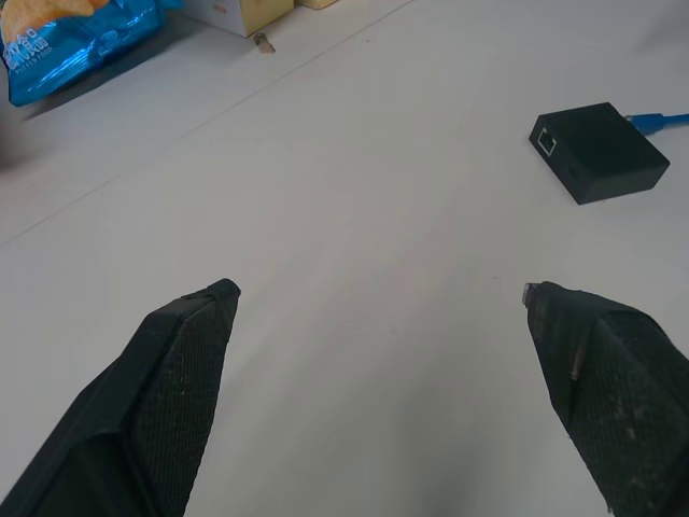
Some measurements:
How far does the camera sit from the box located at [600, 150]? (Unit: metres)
0.216 m.

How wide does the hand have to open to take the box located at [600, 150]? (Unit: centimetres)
6.0 cm.

